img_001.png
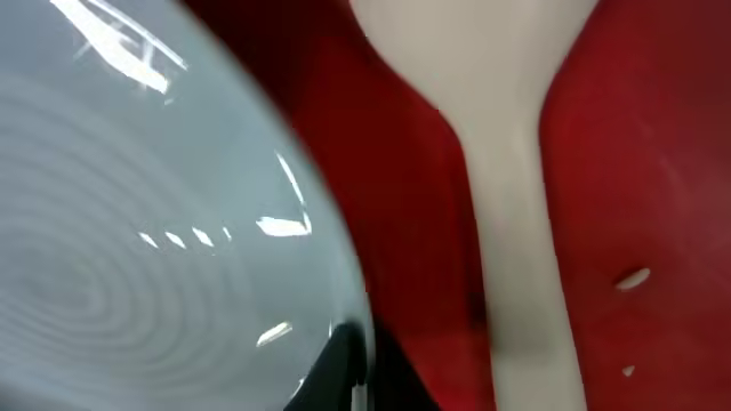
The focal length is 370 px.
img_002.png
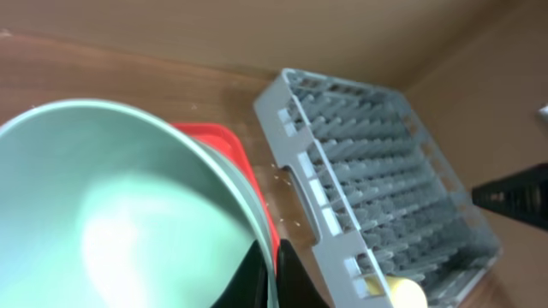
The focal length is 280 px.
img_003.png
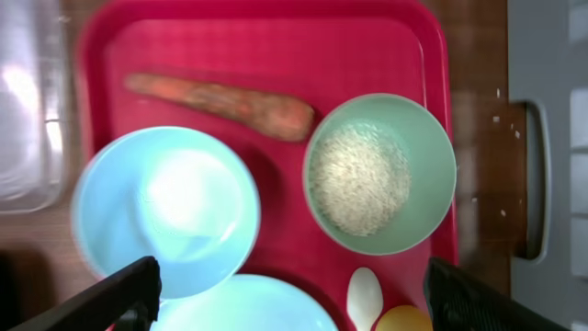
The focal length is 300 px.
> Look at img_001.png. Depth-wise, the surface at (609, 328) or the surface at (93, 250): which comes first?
The surface at (609, 328) is nearer.
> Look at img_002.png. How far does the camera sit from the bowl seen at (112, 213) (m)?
It's 0.135 metres away.
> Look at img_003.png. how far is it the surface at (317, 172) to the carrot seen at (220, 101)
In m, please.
Somewhere around 0.094 metres.
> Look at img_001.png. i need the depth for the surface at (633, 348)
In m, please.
0.086 metres from the camera.
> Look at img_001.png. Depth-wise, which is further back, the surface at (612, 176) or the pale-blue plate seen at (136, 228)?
The pale-blue plate seen at (136, 228) is the more distant one.
